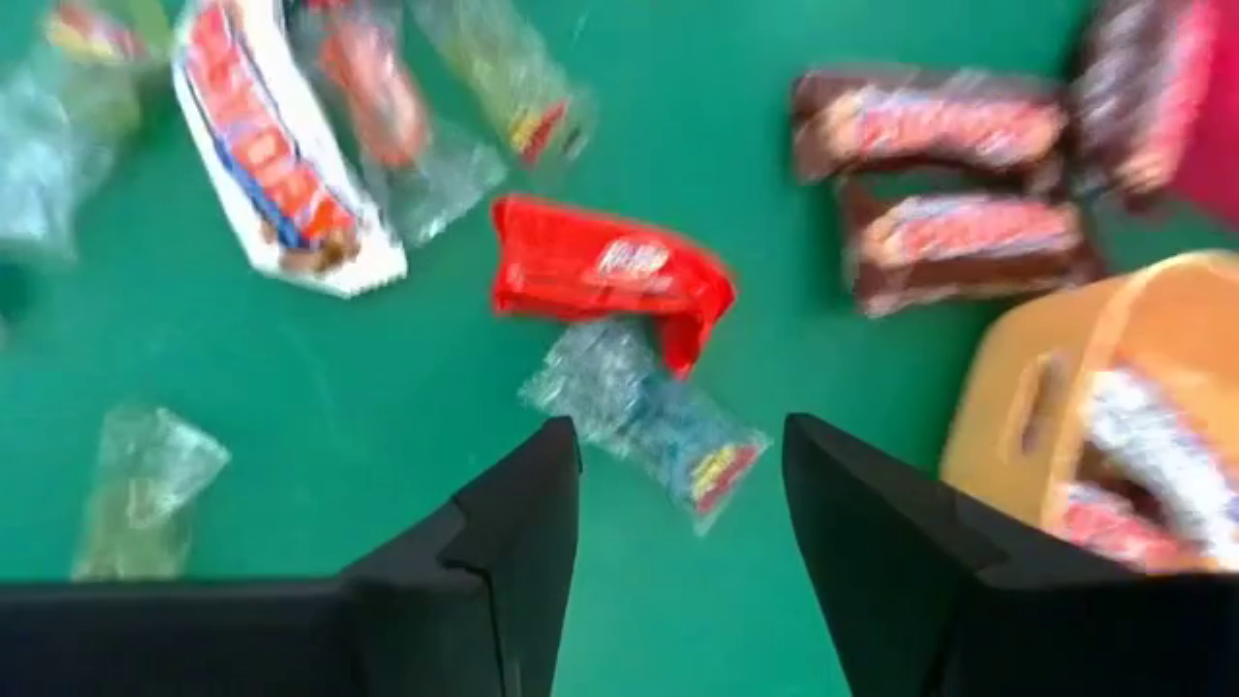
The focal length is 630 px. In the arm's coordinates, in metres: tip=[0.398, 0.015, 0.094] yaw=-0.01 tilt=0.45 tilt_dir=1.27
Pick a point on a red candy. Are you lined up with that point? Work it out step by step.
Red candy: pixel (591, 264)
Spot straight below the gripper: (607, 424)
Error right in the image ≈ -0.007 m
Error up in the image ≈ 0.049 m
Image right, in the arm's axes = (cos(yaw), sin(yaw)) = (cos(-0.01), sin(-0.01)) = (1.000, -0.010)
Image up, in the arm's axes = (-sin(yaw), cos(yaw)) = (0.010, 1.000)
Move = error right × image right + error up × image up = -0.007 × (1.000, -0.010) + 0.049 × (0.010, 1.000) = (-0.007, 0.049) m
Goal = tip + move = (0.398, 0.015) + (-0.007, 0.049) = (0.391, 0.064) m
Distance to move = √((-0.007)² + 0.049²) = 0.049 m
Lined up (within 0.02 m)? 0.049 ≥ 0.02, so no
